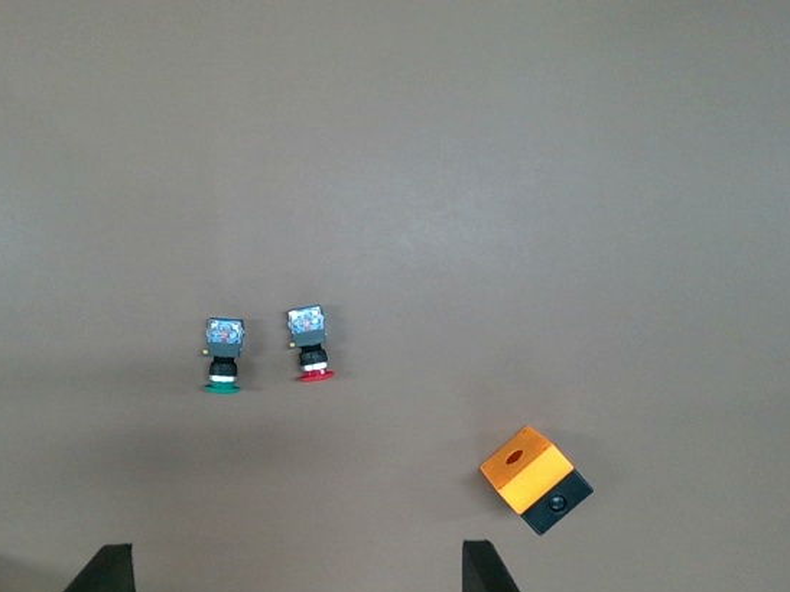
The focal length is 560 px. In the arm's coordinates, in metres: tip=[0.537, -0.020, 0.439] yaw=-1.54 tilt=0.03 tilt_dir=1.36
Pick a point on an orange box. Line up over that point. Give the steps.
Orange box: at (526, 468)
Where the gripper would land: (332, 359)
Error right in the image ≈ 0.190 m
Error up in the image ≈ -0.100 m
Image right, in the arm's axes = (cos(yaw), sin(yaw)) = (cos(-1.54), sin(-1.54)) = (0.031, -1.000)
Image up, in the arm's axes = (-sin(yaw), cos(yaw)) = (1.000, 0.031)
Move = error right · image right + error up · image up = 0.190 · (0.031, -1.000) + (-0.100) · (1.000, 0.031) = (-0.094, -0.193) m
New position = tip + move = (0.537, -0.020) + (-0.094, -0.193) = (0.443, -0.213) m
Distance to move = √((-0.094)² + (-0.193)²) = 0.215 m
Lined up already (within 0.02 m)? 0.215 ≥ 0.02, so no
